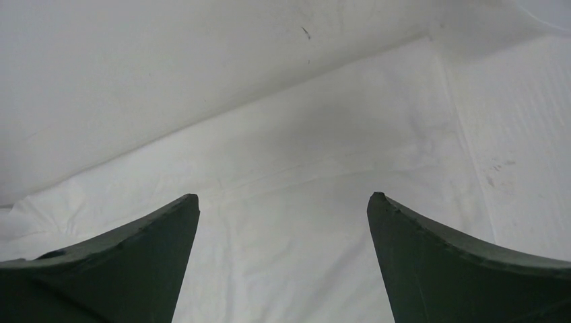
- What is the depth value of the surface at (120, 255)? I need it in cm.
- about 7.8 centimetres
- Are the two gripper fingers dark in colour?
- Yes, they are.
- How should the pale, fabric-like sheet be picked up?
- Pinch an edge or fold gently.
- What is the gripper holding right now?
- Nothing; its fingers are apart.
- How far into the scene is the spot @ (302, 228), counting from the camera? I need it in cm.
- about 27.9 centimetres
